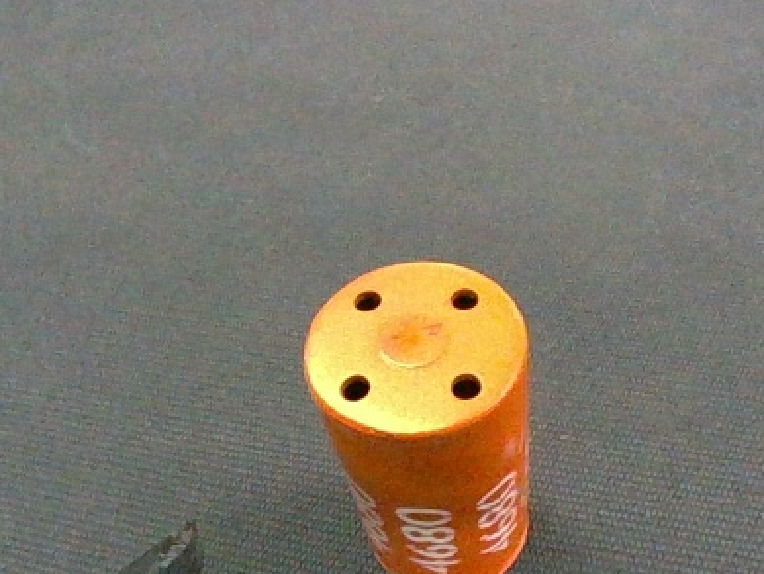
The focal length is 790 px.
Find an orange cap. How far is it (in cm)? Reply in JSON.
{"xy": [422, 420], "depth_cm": 15.1}
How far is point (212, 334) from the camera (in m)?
0.279
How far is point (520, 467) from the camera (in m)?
0.178
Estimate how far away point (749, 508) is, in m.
0.220
